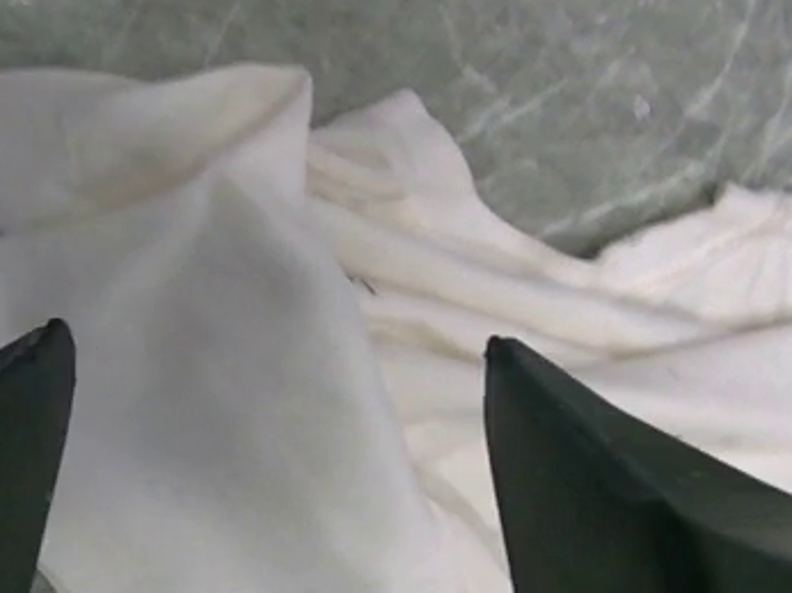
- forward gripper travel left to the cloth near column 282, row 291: 57 mm
